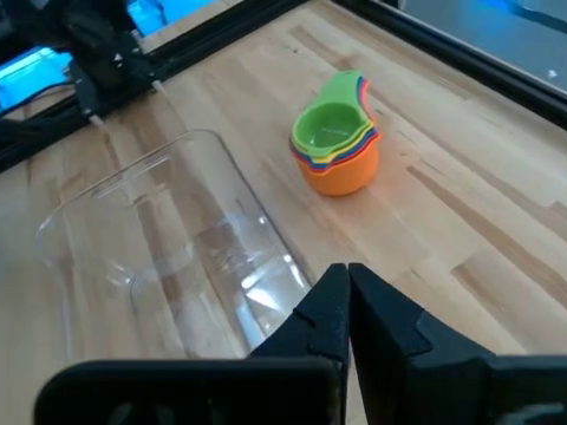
(1) Which lies at a shorter distance from the camera: the surface at [527, 46] or the surface at [188, 282]?
Solution: the surface at [188, 282]
(2) What depth does the camera see the surface at [135, 348] at? Give it in centimeters.
Solution: 35.7 centimeters
(3) Estimate the distance from the camera to the surface at [105, 299]. Give it in centimeters.
Solution: 40.2 centimeters
(4) Is the surface at [2, 24] set back farther from the camera than the surface at [389, 273]? Write 1 for yes and 0 for no.
Solution: 1
